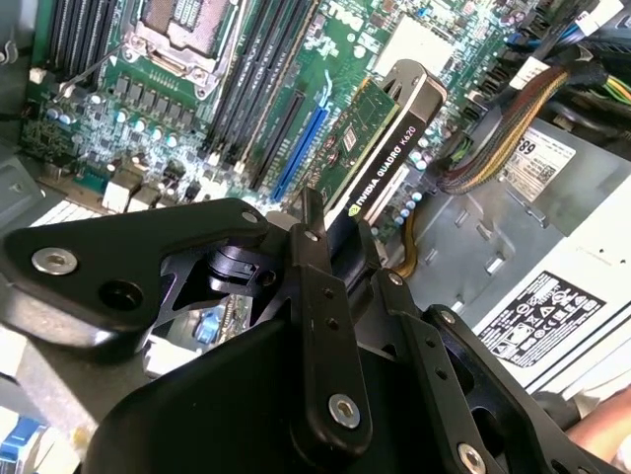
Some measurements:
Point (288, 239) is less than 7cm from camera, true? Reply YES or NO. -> NO
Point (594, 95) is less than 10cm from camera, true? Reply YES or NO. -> NO
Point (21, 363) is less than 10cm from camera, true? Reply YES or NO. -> YES
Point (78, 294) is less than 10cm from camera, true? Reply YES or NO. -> YES
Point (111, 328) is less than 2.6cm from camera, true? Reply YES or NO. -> NO
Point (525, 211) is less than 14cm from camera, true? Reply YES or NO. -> NO
